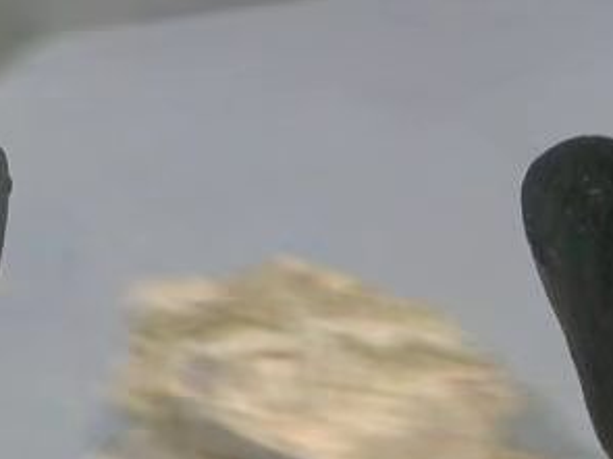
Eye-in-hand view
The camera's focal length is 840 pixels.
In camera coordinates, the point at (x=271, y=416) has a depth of 21cm.
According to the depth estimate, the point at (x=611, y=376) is 9cm from the camera.
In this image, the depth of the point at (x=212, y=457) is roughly 21cm.
